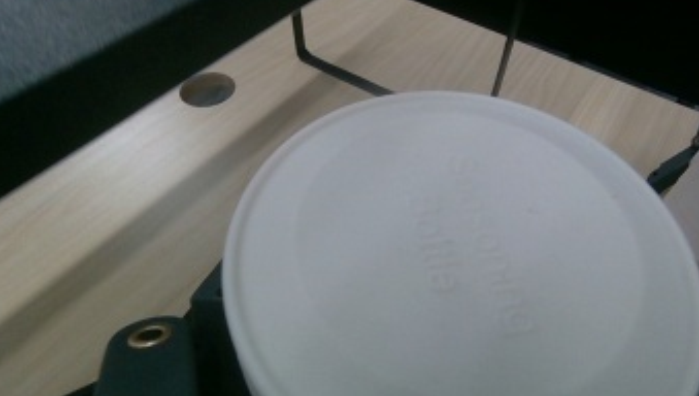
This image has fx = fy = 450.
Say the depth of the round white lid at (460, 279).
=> 7.0 cm
